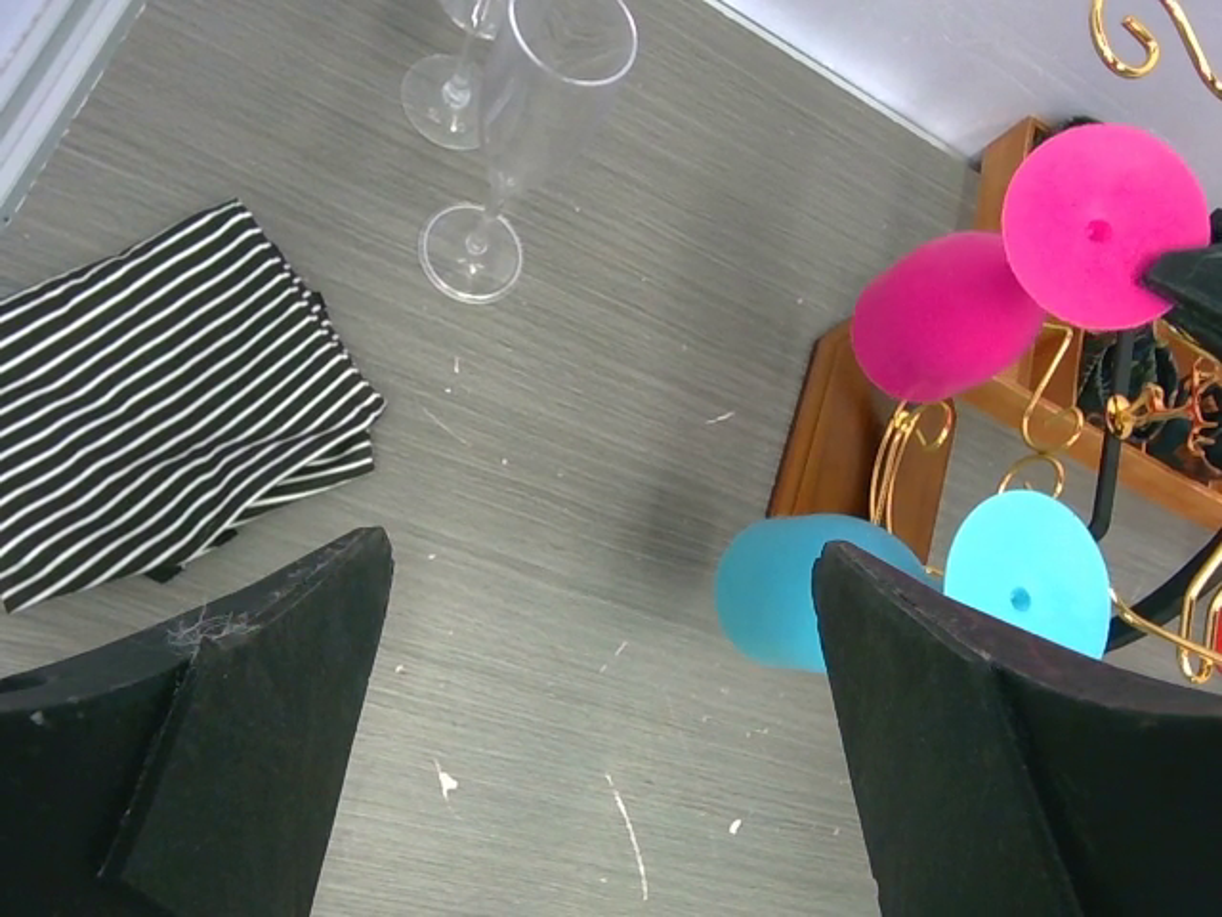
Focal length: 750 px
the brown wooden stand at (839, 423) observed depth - 55.6 cm.
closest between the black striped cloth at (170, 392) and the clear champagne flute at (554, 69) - The clear champagne flute.
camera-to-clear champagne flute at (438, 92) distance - 49.3 cm.
